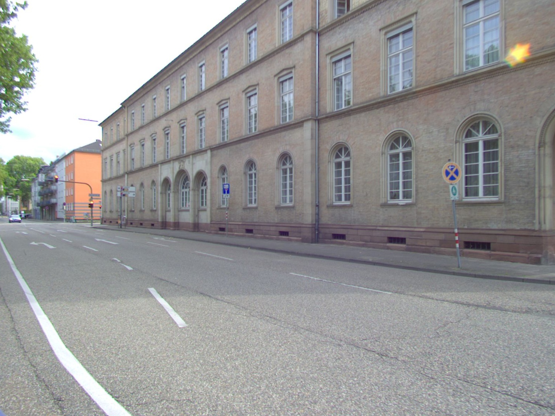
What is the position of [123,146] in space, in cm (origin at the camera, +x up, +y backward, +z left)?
(706, -4370, 1829)

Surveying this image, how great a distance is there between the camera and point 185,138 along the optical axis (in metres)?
29.3

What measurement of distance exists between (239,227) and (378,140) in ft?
35.0

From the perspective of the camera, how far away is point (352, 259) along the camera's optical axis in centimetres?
1250

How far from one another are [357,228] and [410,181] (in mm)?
2890

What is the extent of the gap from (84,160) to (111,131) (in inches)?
823

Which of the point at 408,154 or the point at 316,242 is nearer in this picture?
the point at 408,154

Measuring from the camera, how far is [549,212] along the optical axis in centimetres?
1086

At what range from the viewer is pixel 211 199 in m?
25.8

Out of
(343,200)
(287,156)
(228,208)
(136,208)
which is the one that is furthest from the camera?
(136,208)

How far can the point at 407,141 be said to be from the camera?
14.6m

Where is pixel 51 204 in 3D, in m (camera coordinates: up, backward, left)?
(0.79, -78.76, 48.46)

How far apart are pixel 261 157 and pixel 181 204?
1231cm

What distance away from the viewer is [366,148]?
15.8 meters

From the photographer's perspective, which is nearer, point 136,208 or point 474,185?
point 474,185

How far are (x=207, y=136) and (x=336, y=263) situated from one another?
17392mm

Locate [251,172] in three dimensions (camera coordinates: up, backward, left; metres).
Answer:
(2.08, -22.31, 1.57)

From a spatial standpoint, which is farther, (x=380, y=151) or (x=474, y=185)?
(x=380, y=151)

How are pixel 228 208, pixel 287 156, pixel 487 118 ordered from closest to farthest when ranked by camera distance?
pixel 487 118 → pixel 287 156 → pixel 228 208

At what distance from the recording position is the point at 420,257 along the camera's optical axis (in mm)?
12392

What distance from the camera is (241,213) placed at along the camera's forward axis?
22826 millimetres

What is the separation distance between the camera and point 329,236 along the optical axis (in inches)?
679

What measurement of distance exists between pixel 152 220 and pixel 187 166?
886cm
